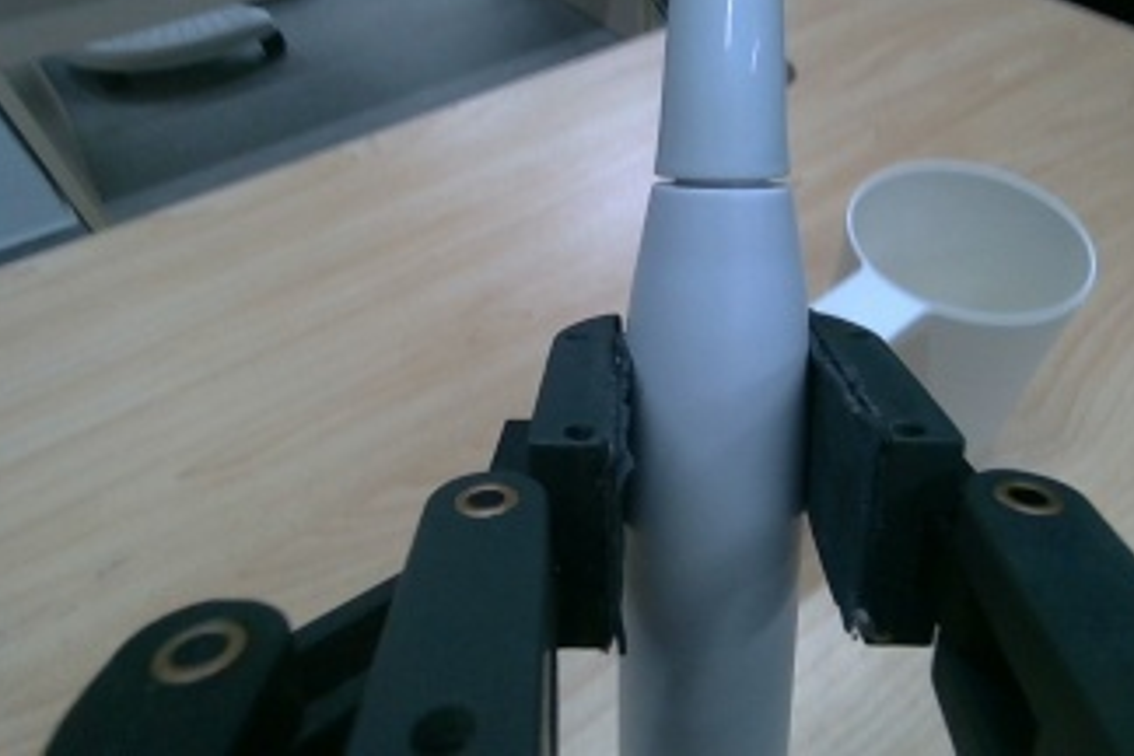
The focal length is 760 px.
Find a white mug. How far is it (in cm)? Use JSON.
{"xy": [967, 257], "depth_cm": 28.0}
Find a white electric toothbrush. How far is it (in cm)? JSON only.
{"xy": [715, 323], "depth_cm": 8.9}
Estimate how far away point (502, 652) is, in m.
0.053
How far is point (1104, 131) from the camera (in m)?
0.443
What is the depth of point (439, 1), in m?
1.939
